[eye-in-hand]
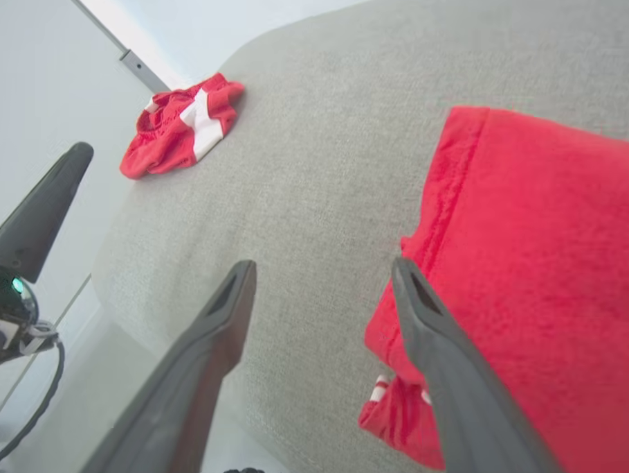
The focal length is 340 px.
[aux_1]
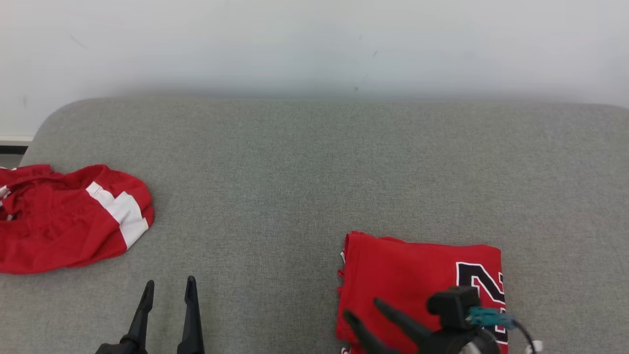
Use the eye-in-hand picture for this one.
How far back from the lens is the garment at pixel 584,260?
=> 0.123 meters
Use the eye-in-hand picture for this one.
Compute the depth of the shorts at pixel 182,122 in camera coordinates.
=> 0.396 meters
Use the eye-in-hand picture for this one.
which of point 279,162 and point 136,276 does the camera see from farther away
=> point 136,276
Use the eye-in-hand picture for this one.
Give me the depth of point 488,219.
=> 0.150 meters
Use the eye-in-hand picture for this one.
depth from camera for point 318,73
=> 0.363 meters
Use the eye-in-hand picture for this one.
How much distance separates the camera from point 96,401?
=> 0.882 meters
